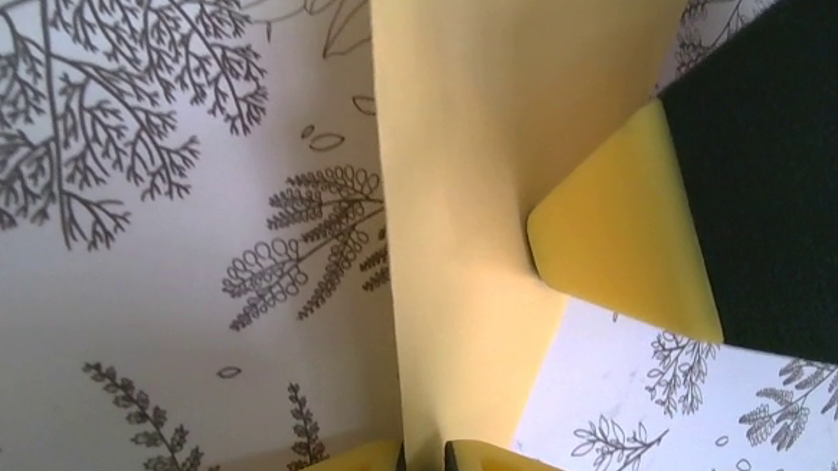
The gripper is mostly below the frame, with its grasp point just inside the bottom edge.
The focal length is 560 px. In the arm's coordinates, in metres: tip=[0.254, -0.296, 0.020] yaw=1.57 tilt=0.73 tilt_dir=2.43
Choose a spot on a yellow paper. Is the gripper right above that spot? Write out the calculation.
Yellow paper: pixel (526, 23)
Going straight down, the gripper lands at: (424, 461)
Offset right in the image ≈ 0.025 m
Offset up in the image ≈ 0.083 m
Image right, in the arm's axes = (cos(yaw), sin(yaw)) = (cos(1.57), sin(1.57)) = (0.001, 1.000)
Image up, in the arm's axes = (-sin(yaw), cos(yaw)) = (-1.000, 0.001)
Move = offset right × image right + offset up × image up = 0.025 × (0.001, 1.000) + 0.083 × (-1.000, 0.001) = (-0.083, 0.025) m
Goal = tip + move = (0.254, -0.296) + (-0.083, 0.025) = (0.171, -0.271) m
Distance to move = √((-0.083)² + 0.025²) = 0.087 m
Lined up (within 0.02 m)? 0.087 ≥ 0.02, so no
